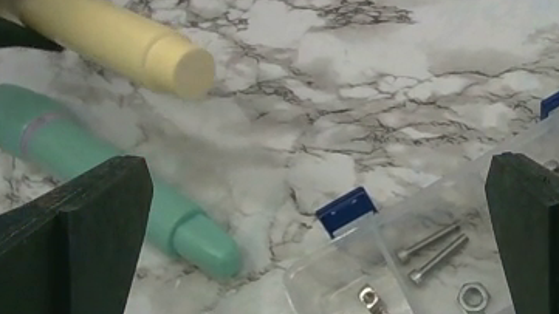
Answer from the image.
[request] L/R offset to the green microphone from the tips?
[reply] 193mm left.
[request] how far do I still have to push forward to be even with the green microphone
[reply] Approx. 154mm.
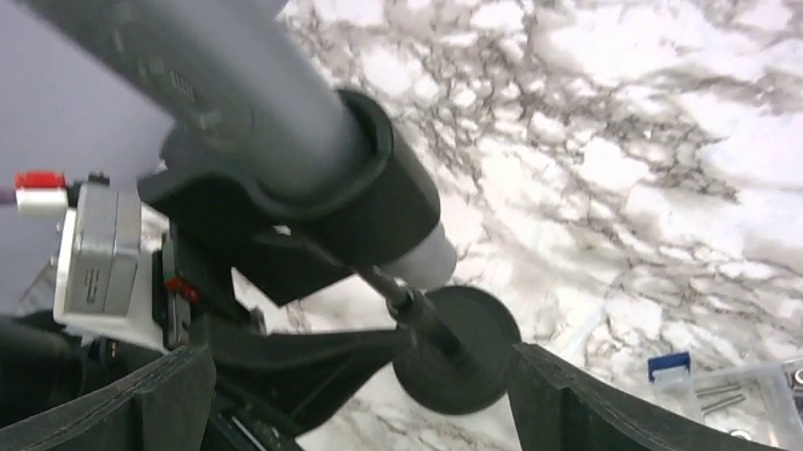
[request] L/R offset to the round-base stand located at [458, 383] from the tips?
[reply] 71mm right.
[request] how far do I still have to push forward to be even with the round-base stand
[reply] Approx. 135mm.
